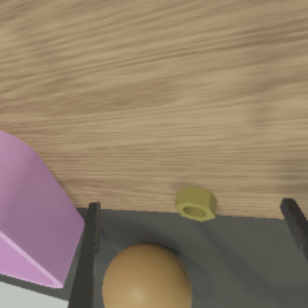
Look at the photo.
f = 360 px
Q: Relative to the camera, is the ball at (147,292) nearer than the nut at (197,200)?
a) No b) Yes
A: a
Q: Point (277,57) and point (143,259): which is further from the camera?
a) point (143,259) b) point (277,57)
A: a
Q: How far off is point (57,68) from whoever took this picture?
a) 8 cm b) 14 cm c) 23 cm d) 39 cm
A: b
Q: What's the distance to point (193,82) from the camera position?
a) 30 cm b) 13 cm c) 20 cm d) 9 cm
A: b
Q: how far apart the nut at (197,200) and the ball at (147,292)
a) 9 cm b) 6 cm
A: a
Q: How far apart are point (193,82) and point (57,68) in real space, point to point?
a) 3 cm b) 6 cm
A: b
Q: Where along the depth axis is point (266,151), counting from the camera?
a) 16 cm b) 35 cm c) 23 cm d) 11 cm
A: a
